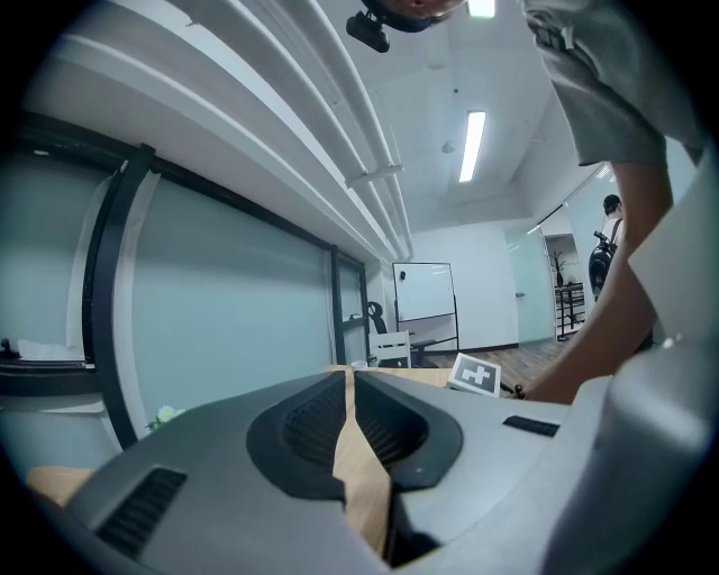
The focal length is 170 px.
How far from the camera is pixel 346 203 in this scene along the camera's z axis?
55.49 inches

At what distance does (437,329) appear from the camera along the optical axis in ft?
9.40

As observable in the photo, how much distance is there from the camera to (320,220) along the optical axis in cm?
125.3

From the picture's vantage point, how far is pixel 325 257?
177.1 centimetres

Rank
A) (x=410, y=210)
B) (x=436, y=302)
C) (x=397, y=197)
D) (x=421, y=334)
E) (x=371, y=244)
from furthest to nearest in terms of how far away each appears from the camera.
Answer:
1. (x=410, y=210)
2. (x=421, y=334)
3. (x=436, y=302)
4. (x=371, y=244)
5. (x=397, y=197)

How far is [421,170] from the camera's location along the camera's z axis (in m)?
2.35

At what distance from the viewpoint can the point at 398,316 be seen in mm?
2424

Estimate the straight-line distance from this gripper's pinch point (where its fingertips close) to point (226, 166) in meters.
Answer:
1.00

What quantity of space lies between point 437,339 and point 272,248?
116.92 inches

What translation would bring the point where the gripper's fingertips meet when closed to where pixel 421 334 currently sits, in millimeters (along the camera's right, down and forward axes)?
(1189, 765, 2772)

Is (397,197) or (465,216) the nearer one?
(397,197)

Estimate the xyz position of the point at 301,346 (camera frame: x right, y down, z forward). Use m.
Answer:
(-0.432, 0.464, 1.289)

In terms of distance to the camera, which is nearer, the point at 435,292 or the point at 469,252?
the point at 435,292

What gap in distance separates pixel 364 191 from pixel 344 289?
1.20 meters

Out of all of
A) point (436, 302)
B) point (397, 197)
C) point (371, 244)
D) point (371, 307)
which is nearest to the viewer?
point (397, 197)

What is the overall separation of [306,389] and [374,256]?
2355 mm

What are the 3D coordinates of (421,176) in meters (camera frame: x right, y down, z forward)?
(1.148, -1.941, 2.506)

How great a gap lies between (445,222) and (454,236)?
34.6 cm

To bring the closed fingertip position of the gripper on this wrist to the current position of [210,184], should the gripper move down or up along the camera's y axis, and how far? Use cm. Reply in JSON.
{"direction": "up", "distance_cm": 59.6}

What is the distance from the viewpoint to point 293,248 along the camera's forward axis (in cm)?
132.9

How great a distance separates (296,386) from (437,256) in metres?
3.60

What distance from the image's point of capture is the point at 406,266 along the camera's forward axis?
2565 mm

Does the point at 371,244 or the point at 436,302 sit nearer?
the point at 371,244

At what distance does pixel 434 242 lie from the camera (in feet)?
10.59

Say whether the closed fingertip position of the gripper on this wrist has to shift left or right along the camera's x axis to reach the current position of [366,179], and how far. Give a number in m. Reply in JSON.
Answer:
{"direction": "right", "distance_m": 0.071}

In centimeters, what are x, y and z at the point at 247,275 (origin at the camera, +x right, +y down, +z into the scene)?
(-64.8, -7.9, 91.9)

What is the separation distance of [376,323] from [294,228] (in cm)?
113.9
